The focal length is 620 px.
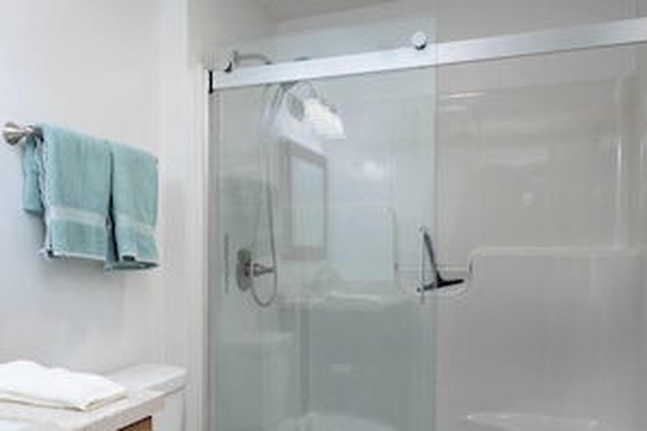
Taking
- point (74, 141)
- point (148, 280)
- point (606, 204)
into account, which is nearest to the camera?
point (74, 141)

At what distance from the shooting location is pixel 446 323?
2.84m

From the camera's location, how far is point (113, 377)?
72.8 inches

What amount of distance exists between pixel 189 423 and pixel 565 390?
153 cm

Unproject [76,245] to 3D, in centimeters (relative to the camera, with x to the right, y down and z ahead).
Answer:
(-67, 8, 158)

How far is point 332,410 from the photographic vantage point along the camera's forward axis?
2.36m

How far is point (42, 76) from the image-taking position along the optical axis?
1.66 meters

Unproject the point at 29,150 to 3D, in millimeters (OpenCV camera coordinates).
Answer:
(-790, -175, 1557)

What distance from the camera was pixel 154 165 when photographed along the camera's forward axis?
6.43ft

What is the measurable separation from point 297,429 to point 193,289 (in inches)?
26.4

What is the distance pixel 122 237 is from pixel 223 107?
33.2 inches

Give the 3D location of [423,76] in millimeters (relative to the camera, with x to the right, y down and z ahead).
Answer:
(314, -465, 2221)

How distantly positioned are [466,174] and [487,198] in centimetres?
14

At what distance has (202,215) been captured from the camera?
2362mm

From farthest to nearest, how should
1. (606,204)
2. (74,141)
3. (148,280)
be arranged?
(606,204), (148,280), (74,141)

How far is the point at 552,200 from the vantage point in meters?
2.85

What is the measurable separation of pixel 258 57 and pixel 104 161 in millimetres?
894

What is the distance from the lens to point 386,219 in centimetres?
231

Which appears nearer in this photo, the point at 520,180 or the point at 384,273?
the point at 384,273

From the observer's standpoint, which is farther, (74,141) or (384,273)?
(384,273)

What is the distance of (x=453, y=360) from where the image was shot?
281 centimetres

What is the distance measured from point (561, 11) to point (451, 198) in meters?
0.91
